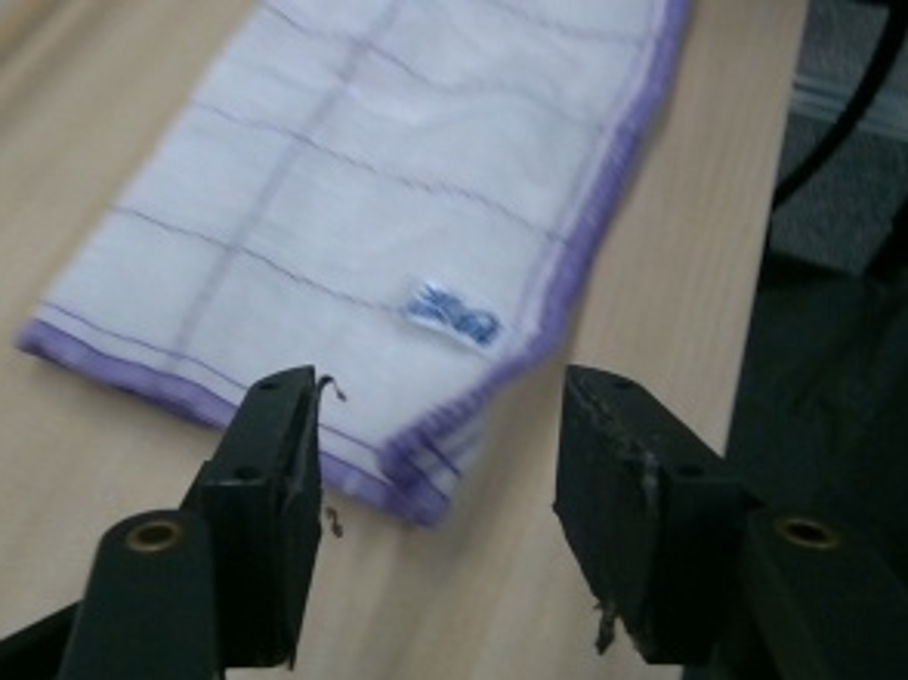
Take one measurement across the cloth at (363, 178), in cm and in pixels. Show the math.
Actual size ≈ 13.3 cm
Edge pixels: (192, 102), (581, 276)
Size in pixels = √((581 - 192)² + (276 - 102)²) = 426 px
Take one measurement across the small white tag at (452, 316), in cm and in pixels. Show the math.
Actual size ≈ 2.4 cm
Edge pixels: (414, 297), (494, 338)
Size in pixels = √((494 - 414)² + (338 - 297)²) = 90 px
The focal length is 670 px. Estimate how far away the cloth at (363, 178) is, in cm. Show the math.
Depth = focal length · actual size / size in pixels = 670 · 13.3 / 426 = 20.9 cm
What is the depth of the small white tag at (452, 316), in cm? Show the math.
Depth = focal length · actual size / size in pixels = 670 · 2.4 / 90 = 17.9 cm
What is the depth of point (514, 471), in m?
0.166
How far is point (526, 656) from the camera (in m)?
0.147
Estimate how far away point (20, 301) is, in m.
0.184
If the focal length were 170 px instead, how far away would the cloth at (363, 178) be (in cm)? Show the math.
Depth = focal length · actual size / size in pixels = 170 · 13.3 / 426 = 5.3 cm
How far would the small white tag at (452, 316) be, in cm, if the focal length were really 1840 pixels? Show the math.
Depth = focal length · actual size / size in pixels = 1840 · 2.4 / 90 = 49.1 cm
